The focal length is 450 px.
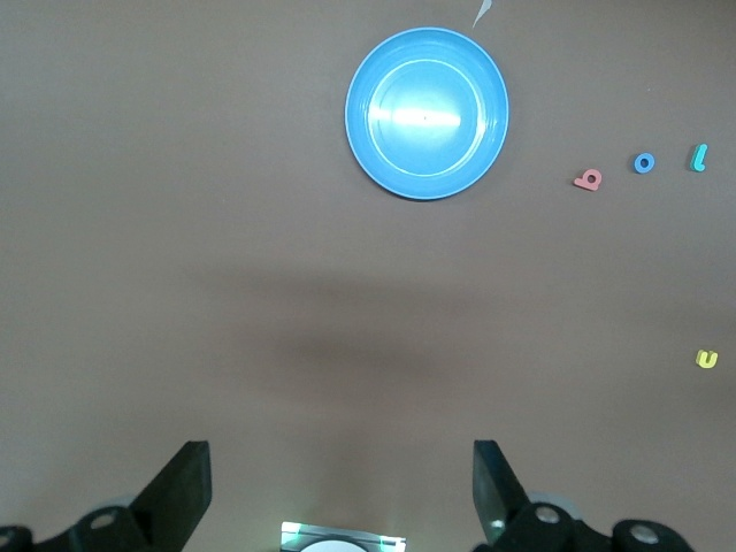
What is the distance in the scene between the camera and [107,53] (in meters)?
0.541

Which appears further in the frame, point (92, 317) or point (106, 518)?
point (92, 317)

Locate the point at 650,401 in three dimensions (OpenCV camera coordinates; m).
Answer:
(0.406, 0.176, 0.643)

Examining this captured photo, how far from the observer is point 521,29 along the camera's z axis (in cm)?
53.6

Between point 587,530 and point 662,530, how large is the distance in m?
0.017

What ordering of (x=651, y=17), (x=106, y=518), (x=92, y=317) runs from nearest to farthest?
(x=106, y=518)
(x=651, y=17)
(x=92, y=317)

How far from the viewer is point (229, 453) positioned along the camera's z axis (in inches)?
25.98

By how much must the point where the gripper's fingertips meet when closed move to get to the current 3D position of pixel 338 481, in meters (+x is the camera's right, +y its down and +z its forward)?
(-0.039, 0.240, 0.506)

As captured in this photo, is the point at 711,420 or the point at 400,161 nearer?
the point at 400,161

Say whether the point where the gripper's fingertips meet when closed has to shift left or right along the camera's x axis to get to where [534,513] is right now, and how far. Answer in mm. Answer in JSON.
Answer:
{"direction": "right", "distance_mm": 49}

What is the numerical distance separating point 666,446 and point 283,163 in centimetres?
68.7

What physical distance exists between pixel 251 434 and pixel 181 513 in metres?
0.563

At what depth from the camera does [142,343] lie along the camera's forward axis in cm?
62.3

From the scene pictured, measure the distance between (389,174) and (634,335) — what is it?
1.344 feet

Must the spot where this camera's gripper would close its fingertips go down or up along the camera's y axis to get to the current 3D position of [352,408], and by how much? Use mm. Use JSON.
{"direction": "down", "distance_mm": 123}

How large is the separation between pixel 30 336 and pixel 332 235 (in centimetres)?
45.1

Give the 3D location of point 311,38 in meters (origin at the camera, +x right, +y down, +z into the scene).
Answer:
(-0.073, -0.294, 0.538)

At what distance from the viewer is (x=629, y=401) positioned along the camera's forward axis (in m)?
0.643

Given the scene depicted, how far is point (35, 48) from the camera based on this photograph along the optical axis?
1.773 ft

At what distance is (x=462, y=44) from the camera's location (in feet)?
1.706

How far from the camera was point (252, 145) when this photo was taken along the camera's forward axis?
0.564 metres

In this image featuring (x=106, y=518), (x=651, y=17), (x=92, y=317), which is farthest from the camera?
(x=92, y=317)

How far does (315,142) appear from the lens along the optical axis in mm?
563

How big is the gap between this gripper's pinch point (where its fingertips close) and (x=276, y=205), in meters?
0.461

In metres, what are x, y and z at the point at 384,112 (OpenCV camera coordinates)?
(0.016, -0.208, 0.548)

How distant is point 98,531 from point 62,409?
68.4 cm
